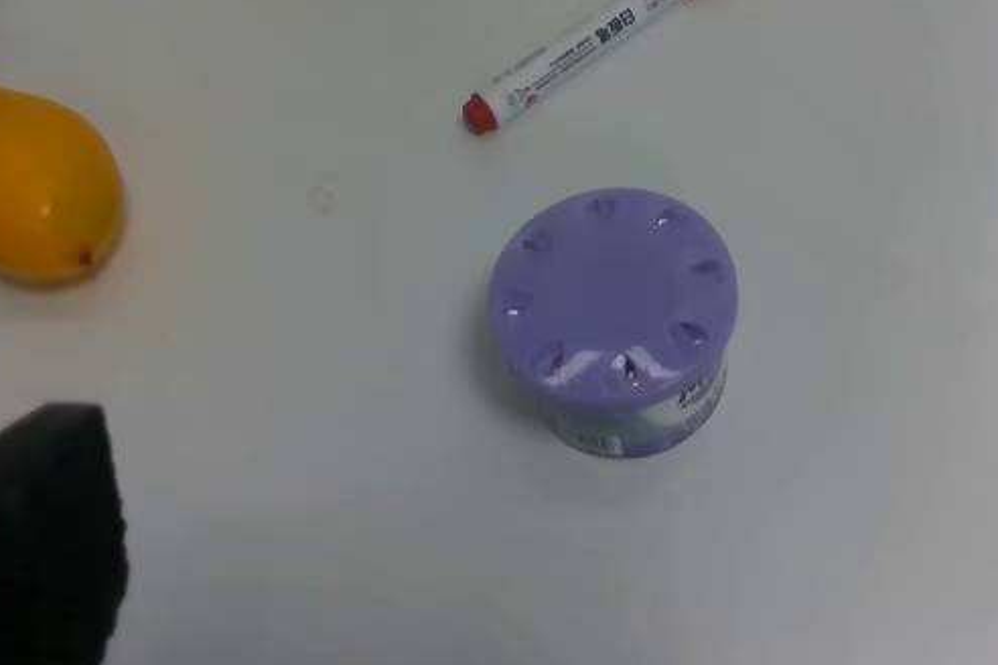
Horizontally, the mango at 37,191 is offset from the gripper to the left.
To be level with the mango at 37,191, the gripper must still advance 11.4 in.
